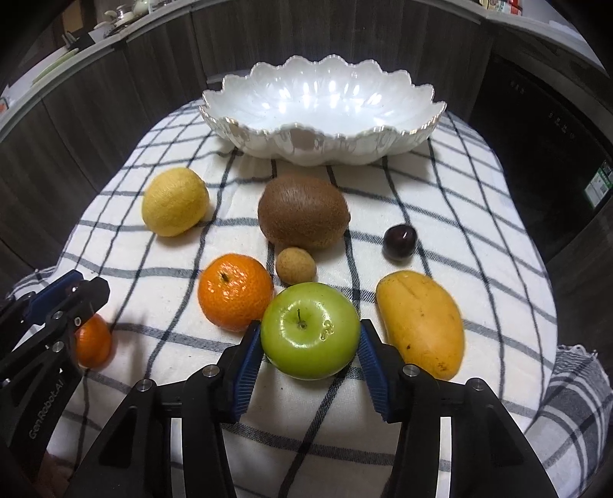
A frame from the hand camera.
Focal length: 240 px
Find a lemon and give the pixel.
(174, 201)

Where in the image can you see the kiwi?
(303, 213)

Is there a mango in this image? Write 1 for yes and 0 for no.
1

